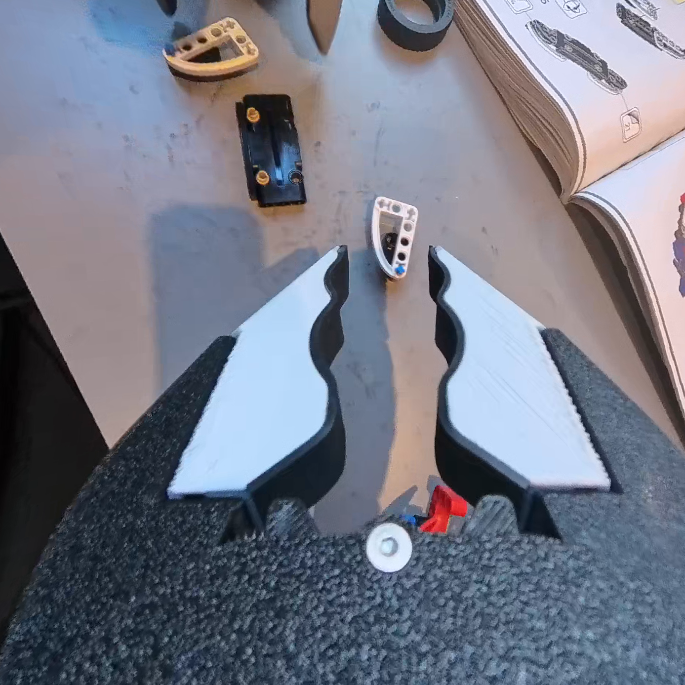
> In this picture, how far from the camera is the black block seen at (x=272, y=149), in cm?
19.4 centimeters.
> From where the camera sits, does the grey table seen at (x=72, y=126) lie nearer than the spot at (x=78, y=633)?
No.
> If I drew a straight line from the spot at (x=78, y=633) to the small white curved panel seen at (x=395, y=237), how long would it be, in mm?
180 millimeters.
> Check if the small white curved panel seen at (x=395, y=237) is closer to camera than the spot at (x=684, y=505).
No.
